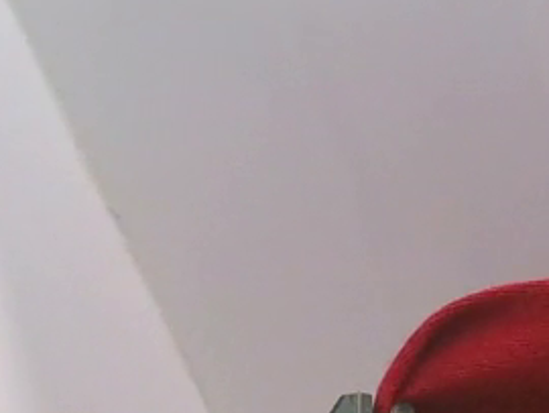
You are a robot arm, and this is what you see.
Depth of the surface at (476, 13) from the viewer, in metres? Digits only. 0.621
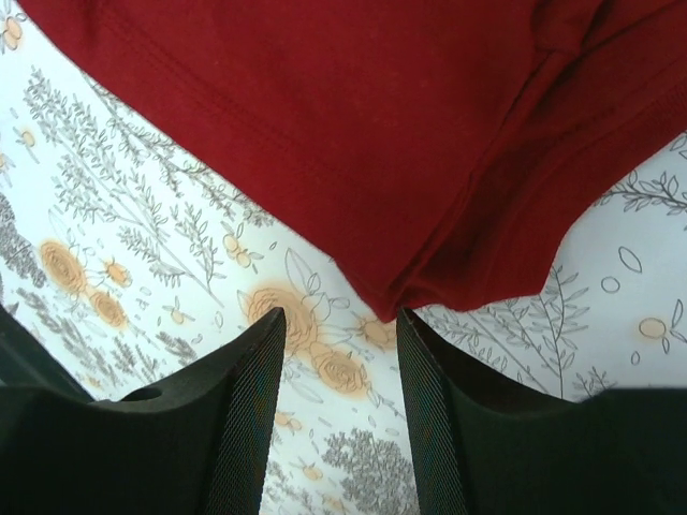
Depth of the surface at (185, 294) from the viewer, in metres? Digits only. 0.246
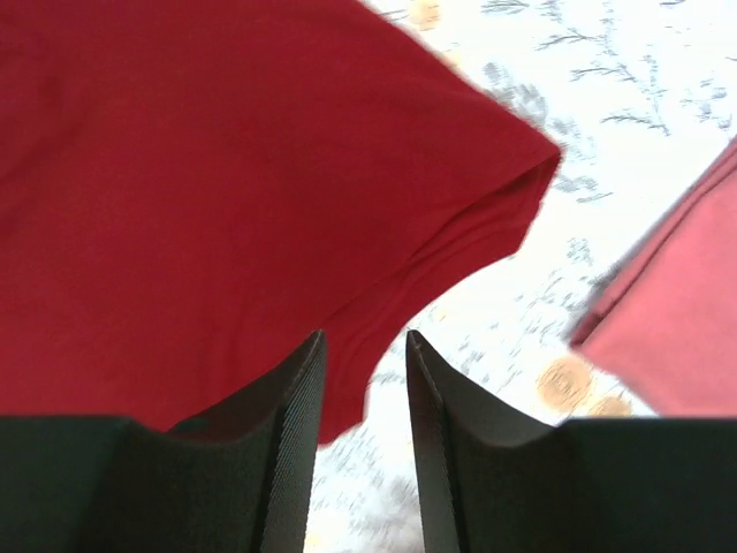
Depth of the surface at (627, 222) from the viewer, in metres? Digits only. 0.263
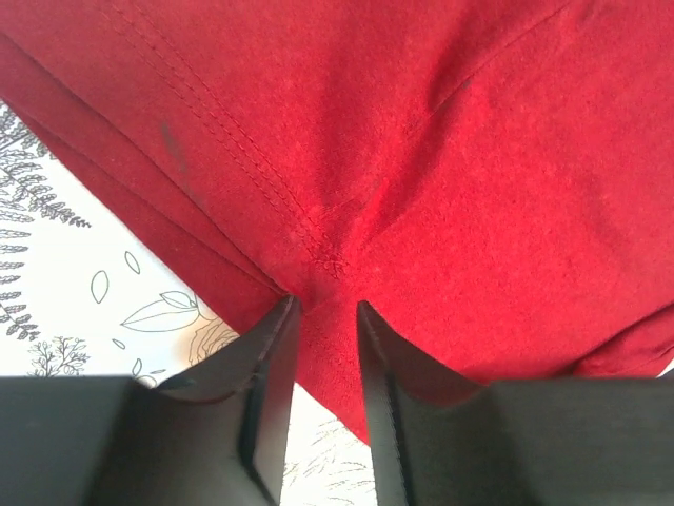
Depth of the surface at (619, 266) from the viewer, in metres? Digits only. 0.215
